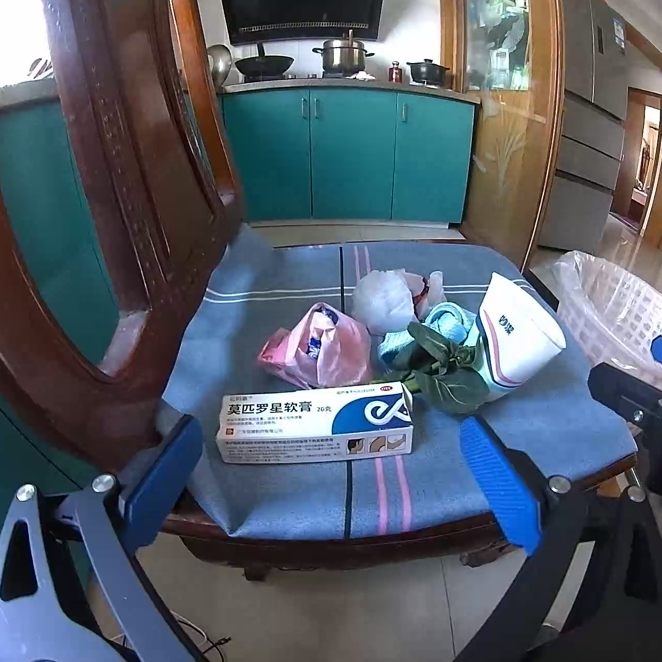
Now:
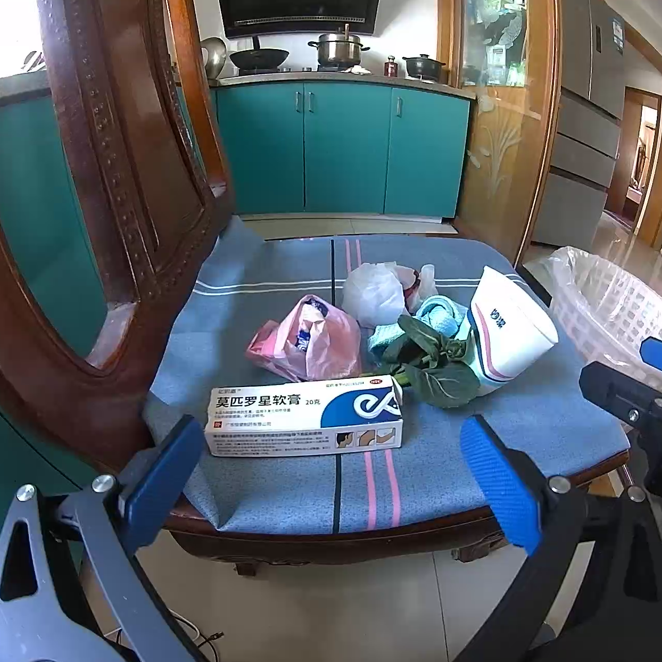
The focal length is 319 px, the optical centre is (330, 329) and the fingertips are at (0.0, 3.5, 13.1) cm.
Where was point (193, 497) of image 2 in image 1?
[204, 504]
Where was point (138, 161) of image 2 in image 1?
[148, 169]
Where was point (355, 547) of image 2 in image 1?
[365, 552]
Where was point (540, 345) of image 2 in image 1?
[548, 351]
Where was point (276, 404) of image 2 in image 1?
[288, 411]
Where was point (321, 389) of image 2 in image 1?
[332, 396]
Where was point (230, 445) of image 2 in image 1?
[242, 451]
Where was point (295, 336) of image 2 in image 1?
[306, 344]
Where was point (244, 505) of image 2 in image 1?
[256, 511]
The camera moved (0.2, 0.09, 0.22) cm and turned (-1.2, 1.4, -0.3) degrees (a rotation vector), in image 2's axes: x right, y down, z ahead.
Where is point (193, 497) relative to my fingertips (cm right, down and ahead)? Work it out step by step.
Same point in image 1: (204, 504)
Lens distortion: too large to triangulate
Depth: about 15.5 cm
Right of the camera: about -8.0 cm
Down from the camera: about 9.9 cm
From the fingertips = (right, down, depth) - fingertips = (-8.0, 9.9, 15.5) - (0.0, 3.5, 13.1) = (-8.0, 6.4, 2.4) cm
Between the fingers? no
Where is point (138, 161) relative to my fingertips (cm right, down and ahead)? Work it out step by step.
Same point in image 1: (148, 169)
Lens distortion: too large to triangulate
Depth: about 18.1 cm
Right of the camera: about -14.3 cm
Down from the camera: about -12.5 cm
From the fingertips = (right, down, depth) - fingertips = (-14.3, -12.5, 18.1) - (0.0, 3.5, 13.1) = (-14.3, -16.0, 5.0) cm
Between the fingers? no
